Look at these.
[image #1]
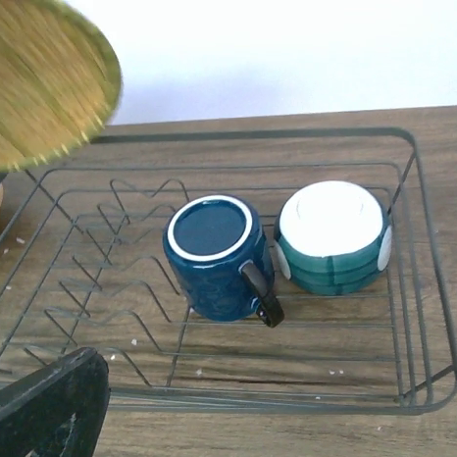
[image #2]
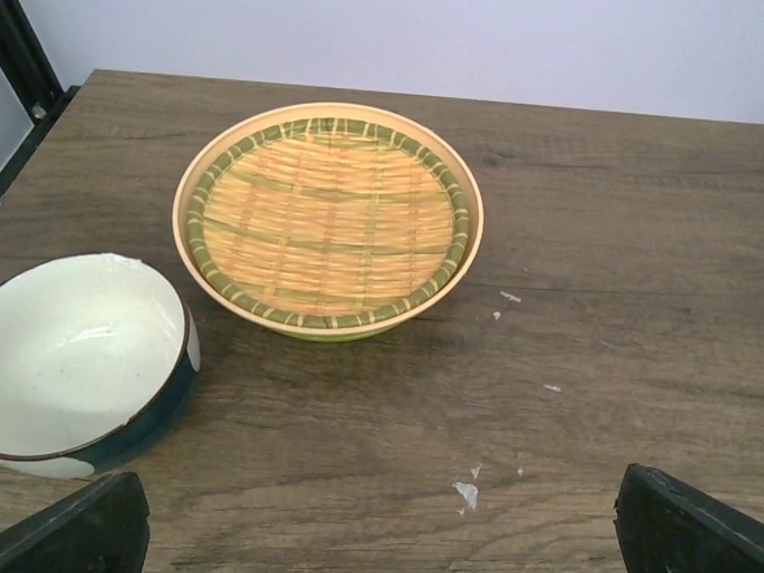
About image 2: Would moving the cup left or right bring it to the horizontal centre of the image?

right

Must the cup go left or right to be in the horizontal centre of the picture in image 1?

left

